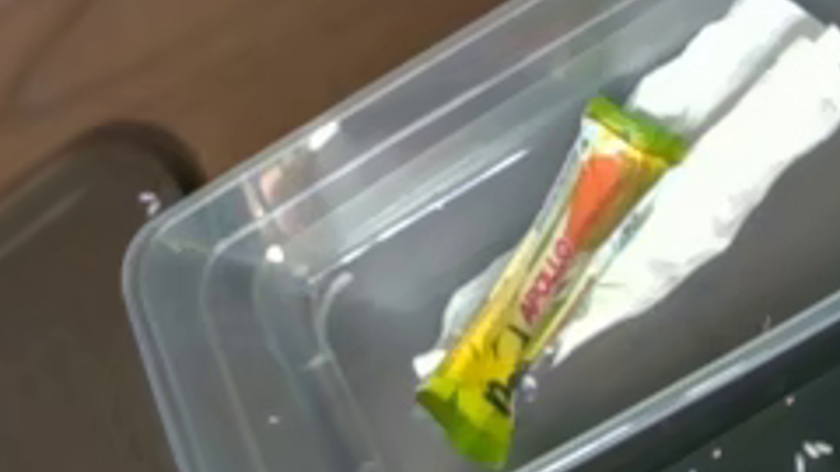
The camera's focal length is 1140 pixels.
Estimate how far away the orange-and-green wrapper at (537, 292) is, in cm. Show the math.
Actual size ≈ 13.5 cm
Opposite edges: (451, 443), (640, 116)
Apparent size = sqrt((640 - 451)^2 + (443 - 116)^2) = 378 px
Distance from the camera = focal length * actual size / apparent size = 1140 * 13.5 / 378 = 40.7 cm
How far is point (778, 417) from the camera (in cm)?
40.4
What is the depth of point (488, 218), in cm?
44.7
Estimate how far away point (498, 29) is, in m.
0.371
